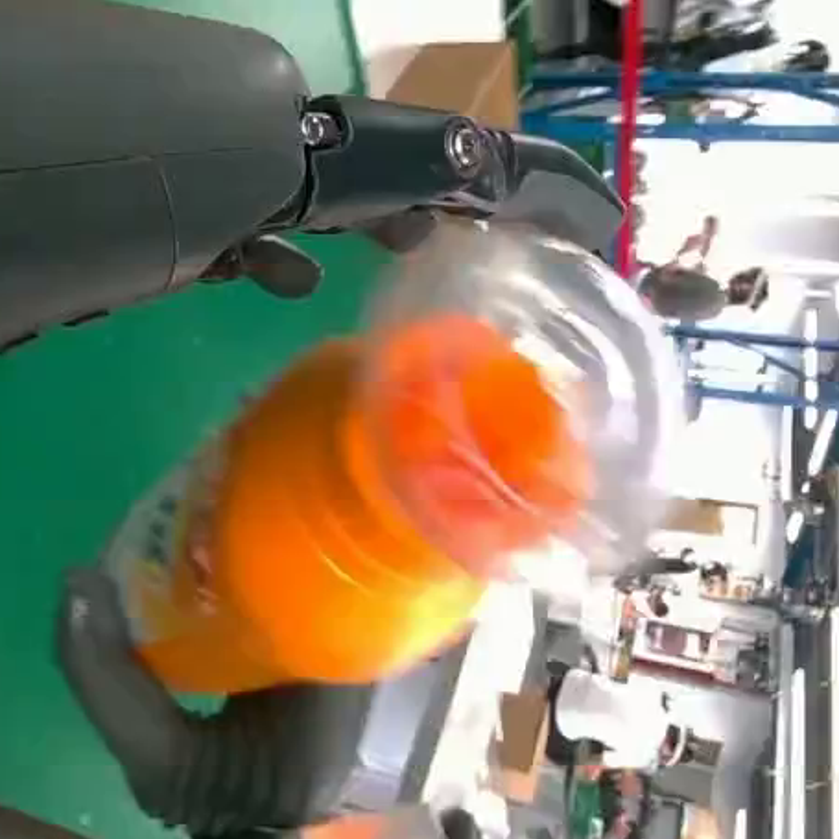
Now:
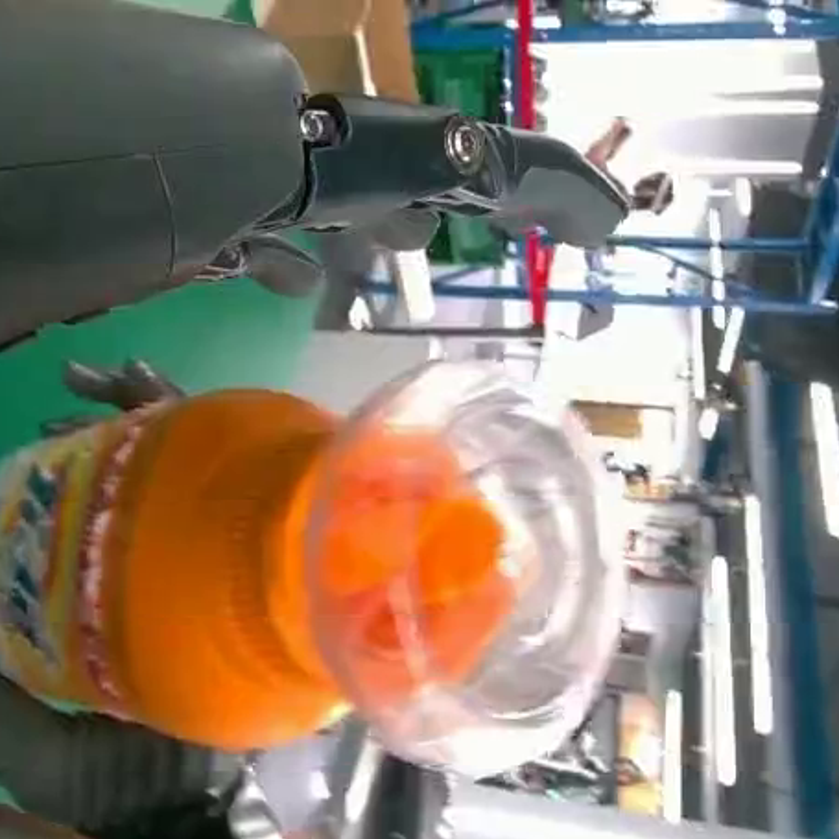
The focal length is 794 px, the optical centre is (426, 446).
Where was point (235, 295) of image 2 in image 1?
hidden
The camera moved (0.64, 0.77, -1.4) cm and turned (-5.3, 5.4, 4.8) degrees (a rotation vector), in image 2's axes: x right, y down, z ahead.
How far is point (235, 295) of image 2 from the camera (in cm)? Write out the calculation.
In image 1: hidden, so can't triangulate
Depth ≈ 83.6 cm
